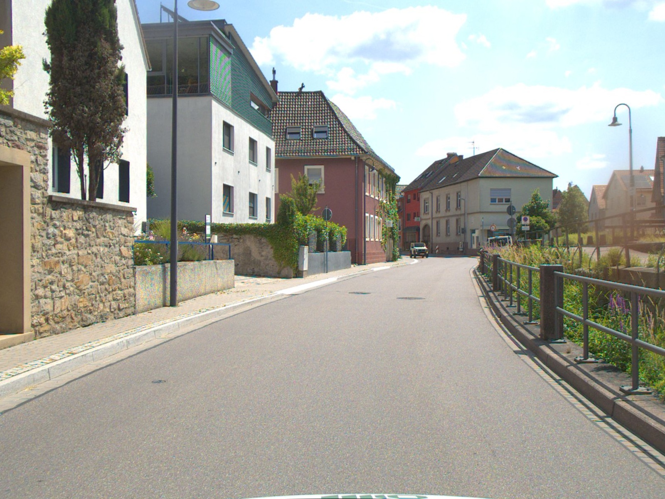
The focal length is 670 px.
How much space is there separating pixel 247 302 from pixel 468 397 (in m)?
9.97

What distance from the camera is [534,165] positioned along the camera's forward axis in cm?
7944

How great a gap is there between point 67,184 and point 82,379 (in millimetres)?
9776

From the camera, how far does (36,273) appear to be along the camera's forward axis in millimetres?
9161

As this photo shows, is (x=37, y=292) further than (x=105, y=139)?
No

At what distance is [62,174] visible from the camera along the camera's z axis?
626 inches

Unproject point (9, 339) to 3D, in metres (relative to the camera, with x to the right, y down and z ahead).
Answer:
(-4.03, 1.07, 8.43)

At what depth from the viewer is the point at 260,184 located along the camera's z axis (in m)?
38.5

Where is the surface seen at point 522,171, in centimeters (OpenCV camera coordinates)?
(2222, -862, 7816)

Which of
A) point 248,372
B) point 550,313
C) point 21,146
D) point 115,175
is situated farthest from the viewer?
point 115,175

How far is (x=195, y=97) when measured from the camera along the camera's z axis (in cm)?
2988

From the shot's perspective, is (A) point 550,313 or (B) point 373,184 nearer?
(A) point 550,313

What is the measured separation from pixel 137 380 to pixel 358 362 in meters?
2.79

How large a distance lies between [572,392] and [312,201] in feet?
111

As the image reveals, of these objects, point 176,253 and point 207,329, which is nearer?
point 207,329

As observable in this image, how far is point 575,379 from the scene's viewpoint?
7.82 metres

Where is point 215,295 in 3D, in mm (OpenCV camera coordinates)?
(-2966, 1111, 17035)

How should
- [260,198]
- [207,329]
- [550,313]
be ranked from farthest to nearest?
[260,198] > [207,329] > [550,313]

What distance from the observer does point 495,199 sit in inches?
3080

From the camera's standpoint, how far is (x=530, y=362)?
347 inches

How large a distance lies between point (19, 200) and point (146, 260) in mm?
5129

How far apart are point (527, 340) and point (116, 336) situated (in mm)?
6392

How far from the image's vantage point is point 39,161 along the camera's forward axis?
9.27 meters
